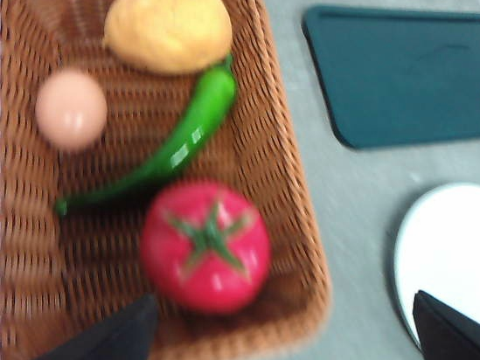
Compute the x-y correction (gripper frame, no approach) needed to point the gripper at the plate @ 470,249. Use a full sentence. The gripper should go 17.4 cm to the right and 9.8 cm down.
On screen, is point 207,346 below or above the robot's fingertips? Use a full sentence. In the picture, point 207,346 is below the robot's fingertips.
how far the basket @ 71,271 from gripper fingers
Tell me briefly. Something like 20.3 cm.
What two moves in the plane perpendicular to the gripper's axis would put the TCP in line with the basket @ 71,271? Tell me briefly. Move 14.4 cm to the left and 6.1 cm down.
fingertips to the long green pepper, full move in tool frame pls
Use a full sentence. The long green pepper is 5.6 cm to the left, 4.6 cm up and 21.1 cm forward.
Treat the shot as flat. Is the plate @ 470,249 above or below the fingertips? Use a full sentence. The plate @ 470,249 appears above the fingertips in the shot.
